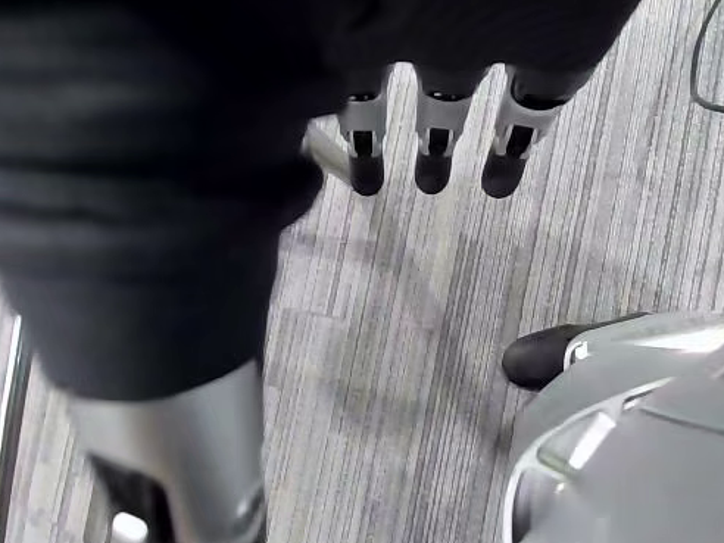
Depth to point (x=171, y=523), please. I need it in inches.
Approximately 3.0in.
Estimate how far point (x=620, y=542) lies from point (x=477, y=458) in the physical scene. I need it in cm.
Looks like 48.4cm.
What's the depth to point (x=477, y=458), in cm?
The depth is 58.1cm.
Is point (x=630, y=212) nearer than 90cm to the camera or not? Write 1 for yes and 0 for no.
1
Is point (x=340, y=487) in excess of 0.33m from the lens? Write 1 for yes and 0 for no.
1
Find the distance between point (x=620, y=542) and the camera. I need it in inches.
That's 5.2in.
